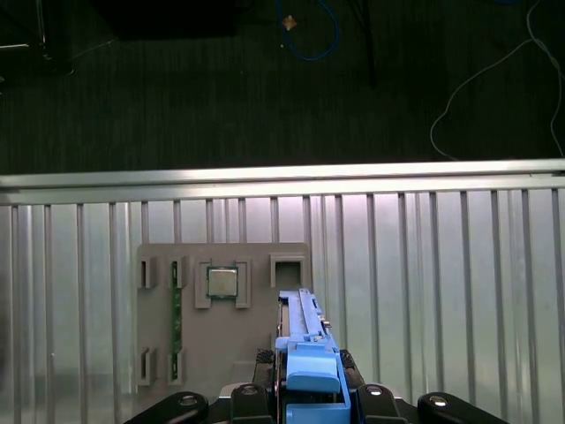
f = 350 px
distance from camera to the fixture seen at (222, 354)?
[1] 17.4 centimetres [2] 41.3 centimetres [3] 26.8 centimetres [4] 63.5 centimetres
2
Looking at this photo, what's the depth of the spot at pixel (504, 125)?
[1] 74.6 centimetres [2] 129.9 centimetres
2
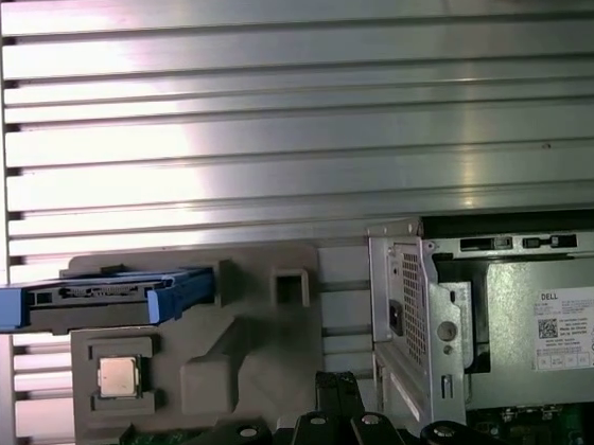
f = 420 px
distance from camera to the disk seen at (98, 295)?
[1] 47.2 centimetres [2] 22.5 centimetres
2
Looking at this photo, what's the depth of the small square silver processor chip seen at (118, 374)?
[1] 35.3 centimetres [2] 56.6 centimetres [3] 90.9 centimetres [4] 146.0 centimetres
1
